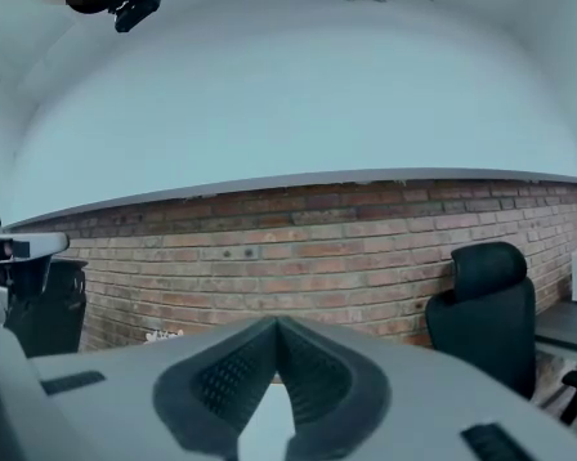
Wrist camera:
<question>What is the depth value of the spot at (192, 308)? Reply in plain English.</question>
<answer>The spot at (192, 308) lies at roughly 681 millimeters from the camera.</answer>
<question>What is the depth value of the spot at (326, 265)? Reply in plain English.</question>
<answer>The spot at (326, 265) lies at roughly 676 millimeters from the camera.</answer>
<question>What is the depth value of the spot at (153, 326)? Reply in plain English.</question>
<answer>The spot at (153, 326) lies at roughly 677 millimeters from the camera.</answer>
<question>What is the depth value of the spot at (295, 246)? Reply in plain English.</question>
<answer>The spot at (295, 246) lies at roughly 694 millimeters from the camera.</answer>
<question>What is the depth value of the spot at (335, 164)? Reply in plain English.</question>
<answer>The spot at (335, 164) lies at roughly 587 millimeters from the camera.</answer>
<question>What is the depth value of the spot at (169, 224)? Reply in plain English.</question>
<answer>The spot at (169, 224) lies at roughly 746 millimeters from the camera.</answer>
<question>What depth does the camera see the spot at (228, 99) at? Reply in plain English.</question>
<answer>In camera coordinates, the spot at (228, 99) has a depth of 667 millimeters.</answer>
